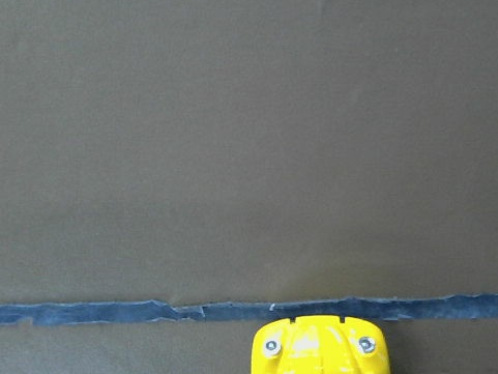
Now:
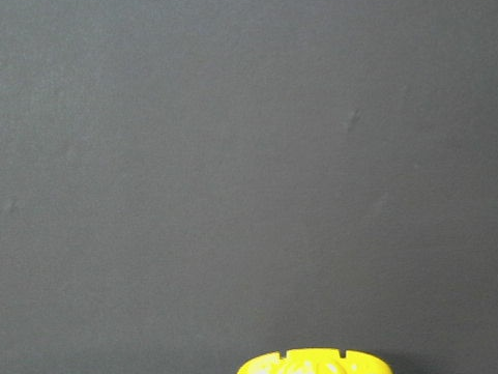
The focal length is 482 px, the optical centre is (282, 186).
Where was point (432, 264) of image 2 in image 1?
[408, 154]
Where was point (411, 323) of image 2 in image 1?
[385, 212]
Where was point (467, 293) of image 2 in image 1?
[442, 182]
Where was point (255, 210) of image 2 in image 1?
[224, 103]
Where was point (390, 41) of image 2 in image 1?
out of view
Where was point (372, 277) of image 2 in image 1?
[346, 168]
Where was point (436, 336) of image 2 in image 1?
[409, 224]
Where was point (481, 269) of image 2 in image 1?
[459, 159]
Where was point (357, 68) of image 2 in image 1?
out of view
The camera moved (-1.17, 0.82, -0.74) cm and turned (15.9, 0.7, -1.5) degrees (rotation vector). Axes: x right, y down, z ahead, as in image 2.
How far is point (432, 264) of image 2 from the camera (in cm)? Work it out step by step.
Same point in image 1: (408, 154)
Lens distortion: small
With the camera's turn undone = (408, 154) rotated by (-15.9, -0.7, 1.5) degrees = (403, 293)
Shift in x = 403 - 432 = -29 px
Pixels from centre = 403 - 282 = 121 px
Depth = (focal length * move right - pixels from centre * move ahead) / shift = (482 * (-1.17) - 121 * (-0.74)) / (-29) = (-563.94 - (-89.54)) / (-29) = -474.4 / (-29) = 16.4 cm
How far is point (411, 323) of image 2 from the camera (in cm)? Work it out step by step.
Same point in image 1: (385, 212)
Lens distortion: small
With the camera's turn undone = (385, 212) rotated by (-15.9, -0.7, 1.5) degrees = (382, 354)
Shift in y = 354 - 323 = 31 px
Pixels from centre = 354 - 186 = 168 px
Depth = (focal length * move down - pixels from centre * move ahead) / shift = (482 * 0.82 - 168 * (-0.74)) / 31 = (395.24 - (-124.32)) / 31 = 519.56 / 31 = 16.8 cm
